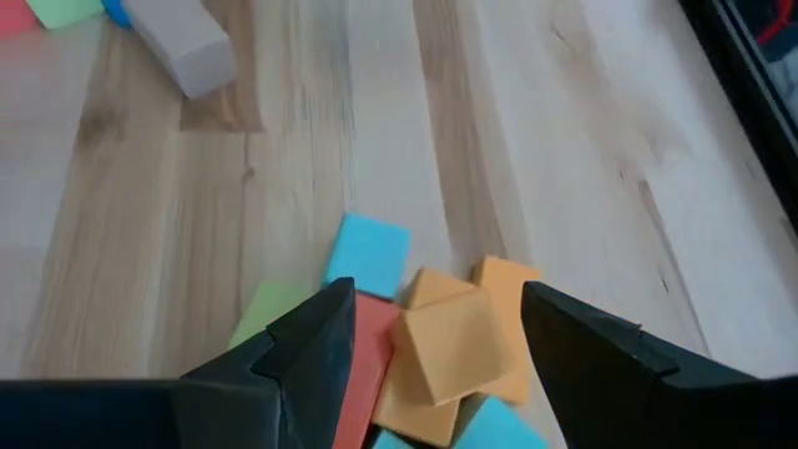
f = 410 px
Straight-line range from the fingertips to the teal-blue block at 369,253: 5.8 cm.
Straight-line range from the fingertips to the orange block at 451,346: 2.2 cm.
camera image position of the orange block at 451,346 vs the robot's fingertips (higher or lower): Lower.
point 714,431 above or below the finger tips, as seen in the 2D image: Below.
